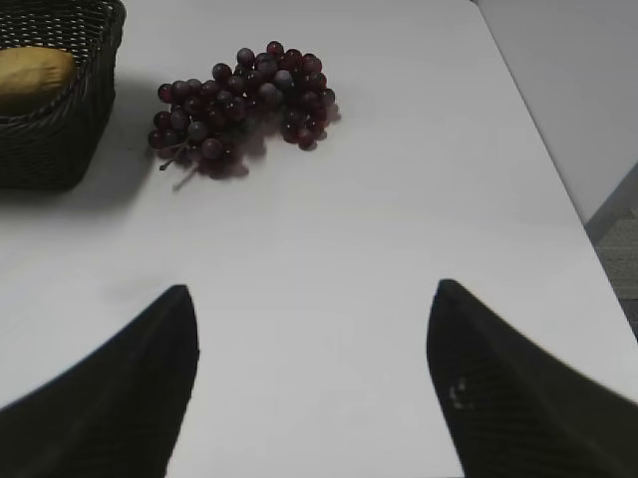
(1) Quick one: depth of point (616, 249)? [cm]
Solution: Close to 133.1 cm.
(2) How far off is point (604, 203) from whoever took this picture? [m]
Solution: The camera is 0.419 m from point (604, 203).
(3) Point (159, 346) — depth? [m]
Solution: I'd say 0.093 m.
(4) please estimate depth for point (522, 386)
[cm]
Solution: It's roughly 7.6 cm from the lens.
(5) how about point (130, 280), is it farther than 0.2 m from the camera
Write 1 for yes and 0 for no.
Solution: 1
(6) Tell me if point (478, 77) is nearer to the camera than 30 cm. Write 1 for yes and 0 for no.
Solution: 0
